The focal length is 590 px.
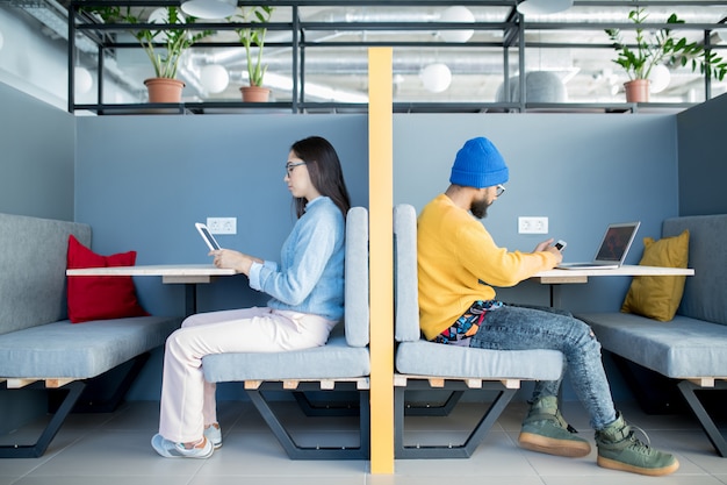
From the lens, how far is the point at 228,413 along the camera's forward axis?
10.2 feet

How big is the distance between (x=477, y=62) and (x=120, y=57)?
15.9 feet

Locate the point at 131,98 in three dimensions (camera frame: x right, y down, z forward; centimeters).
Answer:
(-369, -230, 941)

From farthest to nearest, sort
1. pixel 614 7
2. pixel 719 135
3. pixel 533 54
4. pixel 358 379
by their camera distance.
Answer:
pixel 533 54 > pixel 614 7 > pixel 719 135 > pixel 358 379

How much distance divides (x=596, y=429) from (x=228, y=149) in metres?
2.42

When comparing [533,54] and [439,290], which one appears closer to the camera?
[439,290]

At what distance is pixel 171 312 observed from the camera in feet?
11.3

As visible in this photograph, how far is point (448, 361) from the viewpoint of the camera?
2.27m

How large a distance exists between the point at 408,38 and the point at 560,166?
246 inches

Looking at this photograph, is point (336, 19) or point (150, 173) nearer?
point (150, 173)

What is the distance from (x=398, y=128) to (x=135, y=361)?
195 cm

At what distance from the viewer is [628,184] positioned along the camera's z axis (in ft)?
11.3

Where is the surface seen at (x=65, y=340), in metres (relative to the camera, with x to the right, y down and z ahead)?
(-1.23, 0.40, 2.43)

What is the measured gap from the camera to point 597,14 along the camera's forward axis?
22.4 feet

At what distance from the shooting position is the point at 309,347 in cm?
235

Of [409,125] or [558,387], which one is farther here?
[409,125]

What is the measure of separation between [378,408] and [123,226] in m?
2.00

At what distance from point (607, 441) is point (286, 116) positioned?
2.37 m

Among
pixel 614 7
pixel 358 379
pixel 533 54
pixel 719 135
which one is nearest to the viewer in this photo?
pixel 358 379

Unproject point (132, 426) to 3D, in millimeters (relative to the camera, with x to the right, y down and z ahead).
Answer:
(-1130, 899, 2895)

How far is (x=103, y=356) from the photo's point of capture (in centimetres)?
238

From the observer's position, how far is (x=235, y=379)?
7.48 feet

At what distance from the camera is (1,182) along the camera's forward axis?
2.80 meters
